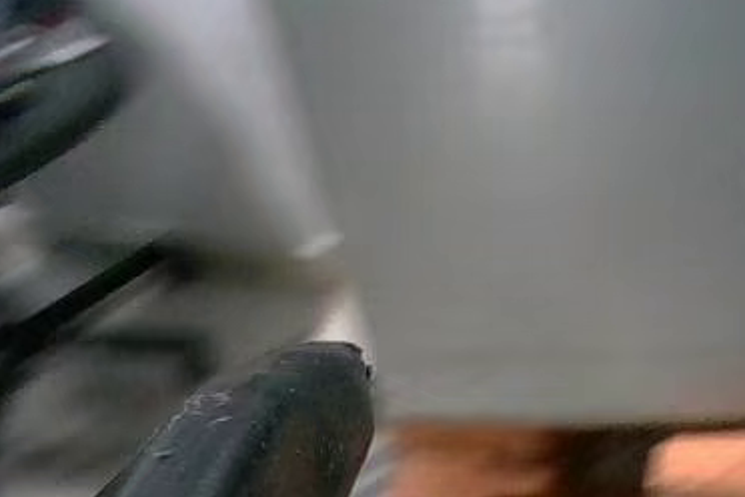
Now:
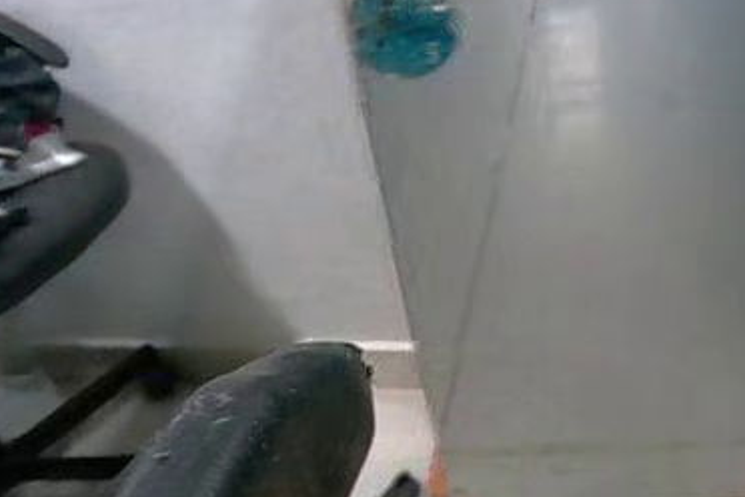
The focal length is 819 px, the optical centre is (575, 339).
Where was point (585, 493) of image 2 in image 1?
[505, 387]
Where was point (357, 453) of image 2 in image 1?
on the gripper
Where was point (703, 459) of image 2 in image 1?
[614, 363]
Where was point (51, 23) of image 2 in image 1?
out of view
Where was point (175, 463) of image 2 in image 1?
on the gripper
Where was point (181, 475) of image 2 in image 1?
on the gripper
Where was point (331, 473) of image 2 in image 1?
on the gripper
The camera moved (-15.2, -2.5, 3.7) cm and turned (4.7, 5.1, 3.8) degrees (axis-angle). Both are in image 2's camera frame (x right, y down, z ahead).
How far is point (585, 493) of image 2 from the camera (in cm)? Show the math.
Match in image 1: (505, 387)
Lens distortion: small
Without the rotation = (505, 387) rotated by (-4.7, -5.1, -3.8) degrees = (436, 463)
Parallax in x = 436 − 585 = -149 px
Pixels from centre = 436 − 575 = -139 px
Depth = (focal length × move right − pixels from centre × move ahead) ÷ parallax = (819 × (-15.2) − (-139) × 3.7) ÷ (-149) = (-12448.8 − (-514.3)) ÷ (-149) = -11934.5 ÷ (-149) = 80.1 cm
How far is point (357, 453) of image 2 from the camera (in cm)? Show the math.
Match in image 1: it moves with the camera, so can't triangulate
Estimated depth ≈ 10.0 cm
